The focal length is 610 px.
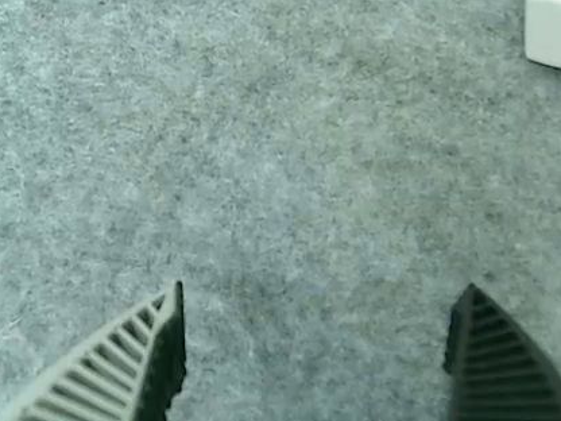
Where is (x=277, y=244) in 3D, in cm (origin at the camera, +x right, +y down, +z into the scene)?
(-0.1, 0.9, 16.8)

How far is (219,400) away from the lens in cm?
15.7

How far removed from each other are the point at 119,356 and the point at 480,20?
15.5cm

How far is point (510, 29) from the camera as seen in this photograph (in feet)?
0.644

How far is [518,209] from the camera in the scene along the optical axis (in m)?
0.183

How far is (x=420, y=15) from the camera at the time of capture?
19.2cm

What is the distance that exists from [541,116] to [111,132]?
128 mm

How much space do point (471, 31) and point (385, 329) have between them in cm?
9.6

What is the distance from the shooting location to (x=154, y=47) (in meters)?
0.174

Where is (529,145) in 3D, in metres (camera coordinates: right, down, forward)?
(0.074, -0.020, 0.188)

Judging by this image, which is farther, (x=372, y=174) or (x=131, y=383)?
(x=372, y=174)

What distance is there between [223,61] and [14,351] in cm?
9.7

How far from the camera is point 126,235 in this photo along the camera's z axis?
0.531 feet

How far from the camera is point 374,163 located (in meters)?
0.178

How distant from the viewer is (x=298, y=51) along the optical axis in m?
0.181

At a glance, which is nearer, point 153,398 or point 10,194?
point 153,398

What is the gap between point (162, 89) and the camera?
0.564 ft

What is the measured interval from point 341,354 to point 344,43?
0.090 metres

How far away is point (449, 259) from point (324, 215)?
0.037 m

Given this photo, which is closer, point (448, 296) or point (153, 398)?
point (153, 398)

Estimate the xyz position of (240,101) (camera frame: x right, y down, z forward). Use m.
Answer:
(-0.011, -0.031, 0.175)
